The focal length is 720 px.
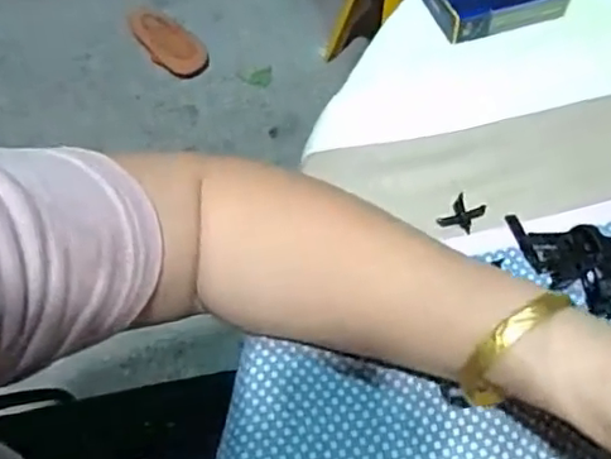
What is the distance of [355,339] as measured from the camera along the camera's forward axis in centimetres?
31.9

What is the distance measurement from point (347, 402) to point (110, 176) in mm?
151

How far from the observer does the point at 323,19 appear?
1484 mm

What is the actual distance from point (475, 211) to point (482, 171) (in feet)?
0.108

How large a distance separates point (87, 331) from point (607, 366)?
0.195 m

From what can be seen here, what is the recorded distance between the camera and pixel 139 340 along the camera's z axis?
86.3cm

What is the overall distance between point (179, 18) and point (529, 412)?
145.0 centimetres

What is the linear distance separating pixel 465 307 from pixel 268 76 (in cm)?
133.4

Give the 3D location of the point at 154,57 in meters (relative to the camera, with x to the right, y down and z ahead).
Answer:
(-0.331, -0.381, 1.592)

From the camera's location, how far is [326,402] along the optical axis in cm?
34.7

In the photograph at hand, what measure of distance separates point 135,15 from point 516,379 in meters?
1.584

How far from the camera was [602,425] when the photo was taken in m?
0.229

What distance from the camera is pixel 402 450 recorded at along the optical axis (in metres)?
0.335

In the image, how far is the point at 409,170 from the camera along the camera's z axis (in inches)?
16.36

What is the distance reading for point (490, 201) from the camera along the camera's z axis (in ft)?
1.326

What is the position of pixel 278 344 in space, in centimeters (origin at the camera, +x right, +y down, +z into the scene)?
(-1.3, 5.7, 36.2)

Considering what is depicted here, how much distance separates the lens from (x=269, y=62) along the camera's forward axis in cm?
154.9

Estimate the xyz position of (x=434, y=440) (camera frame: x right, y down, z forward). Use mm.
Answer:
(61, 97, 337)
